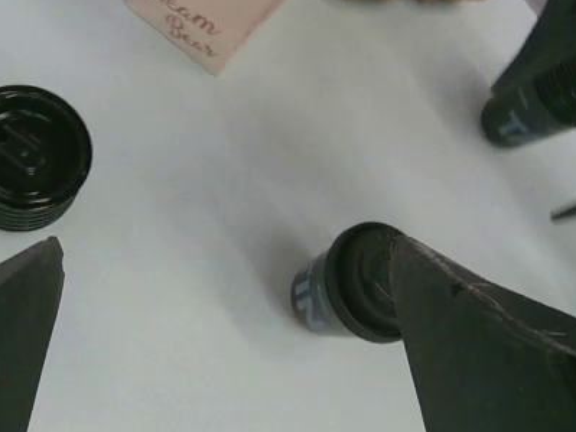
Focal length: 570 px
> whats the distance gripper tips -> the dark cup at pixel x=342, y=294
272 mm
> The black coffee lid at pixel x=25, y=150, relative to the gripper: left side or right side?
left
> How far does the hand need to go straight ahead to be even with the black coffee lid at pixel x=25, y=150?
188 mm
